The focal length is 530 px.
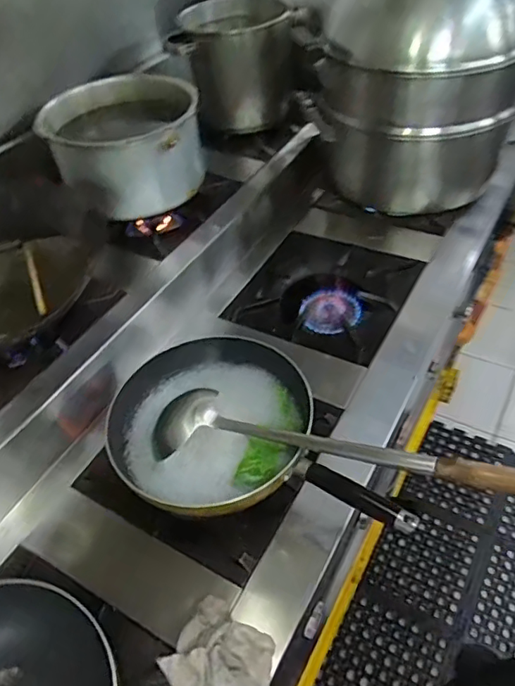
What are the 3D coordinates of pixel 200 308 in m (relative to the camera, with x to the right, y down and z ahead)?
(-0.118, -0.072, 1.093)

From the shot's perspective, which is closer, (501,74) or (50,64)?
(501,74)

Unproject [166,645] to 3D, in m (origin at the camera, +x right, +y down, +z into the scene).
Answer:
(-0.108, 0.359, 0.622)

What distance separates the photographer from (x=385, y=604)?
1.38 m

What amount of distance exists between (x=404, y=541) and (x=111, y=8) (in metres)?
1.58

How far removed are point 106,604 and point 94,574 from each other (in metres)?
0.05

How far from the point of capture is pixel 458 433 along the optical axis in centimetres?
172.9

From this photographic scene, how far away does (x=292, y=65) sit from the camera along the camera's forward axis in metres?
1.10

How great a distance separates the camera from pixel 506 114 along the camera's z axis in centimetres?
102.0

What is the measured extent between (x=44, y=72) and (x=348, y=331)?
1.03 m

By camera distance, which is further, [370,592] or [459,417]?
[459,417]

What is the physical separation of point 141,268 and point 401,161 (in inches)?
22.40

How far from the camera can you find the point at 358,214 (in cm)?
120.7

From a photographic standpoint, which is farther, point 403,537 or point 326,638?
point 403,537

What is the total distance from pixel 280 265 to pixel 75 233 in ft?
1.33

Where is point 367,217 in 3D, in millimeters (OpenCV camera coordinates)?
(248, -284, 1196)

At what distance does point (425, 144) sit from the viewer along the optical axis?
102.6 cm

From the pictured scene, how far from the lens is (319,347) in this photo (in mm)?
972

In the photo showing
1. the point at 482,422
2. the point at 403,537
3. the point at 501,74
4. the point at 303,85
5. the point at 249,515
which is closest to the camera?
the point at 249,515

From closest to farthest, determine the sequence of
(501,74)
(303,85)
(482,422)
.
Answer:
(501,74)
(303,85)
(482,422)

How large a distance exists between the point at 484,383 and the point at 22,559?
5.256ft

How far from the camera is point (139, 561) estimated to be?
726 mm

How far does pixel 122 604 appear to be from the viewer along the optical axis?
2.180 ft
